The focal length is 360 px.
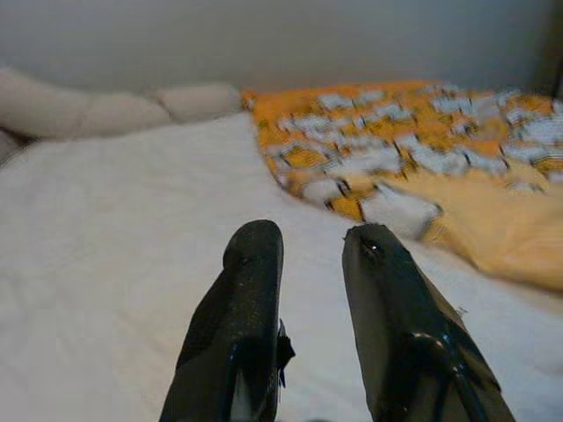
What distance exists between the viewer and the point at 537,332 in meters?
0.365

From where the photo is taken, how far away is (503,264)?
42.5cm

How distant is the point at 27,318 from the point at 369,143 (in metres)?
0.728

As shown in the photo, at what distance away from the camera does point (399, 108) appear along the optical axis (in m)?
1.140

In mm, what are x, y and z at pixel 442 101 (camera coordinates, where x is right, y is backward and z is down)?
(520, -1176, -367)

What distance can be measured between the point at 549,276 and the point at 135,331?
0.462 metres

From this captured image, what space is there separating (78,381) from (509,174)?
2.377ft

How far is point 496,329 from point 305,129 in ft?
2.393

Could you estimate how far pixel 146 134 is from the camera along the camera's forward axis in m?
1.071

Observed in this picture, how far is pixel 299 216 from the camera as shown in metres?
0.592

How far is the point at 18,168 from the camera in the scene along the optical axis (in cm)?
87.0

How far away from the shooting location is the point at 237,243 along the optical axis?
0.285 ft

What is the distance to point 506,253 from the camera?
1.409 feet

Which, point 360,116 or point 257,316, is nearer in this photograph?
point 257,316

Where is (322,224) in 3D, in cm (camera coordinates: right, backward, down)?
(5.9, -56.4, 1.8)

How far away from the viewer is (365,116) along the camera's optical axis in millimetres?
1078

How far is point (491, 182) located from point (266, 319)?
681 mm

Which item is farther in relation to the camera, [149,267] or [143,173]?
[143,173]

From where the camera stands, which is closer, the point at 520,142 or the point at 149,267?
the point at 149,267

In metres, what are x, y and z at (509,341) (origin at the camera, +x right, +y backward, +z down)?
(0.225, -0.358, 0.128)

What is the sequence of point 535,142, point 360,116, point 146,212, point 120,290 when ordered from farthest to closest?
point 360,116 → point 535,142 → point 146,212 → point 120,290

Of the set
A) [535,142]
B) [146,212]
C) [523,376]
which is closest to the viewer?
[523,376]

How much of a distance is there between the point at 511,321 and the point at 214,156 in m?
0.695
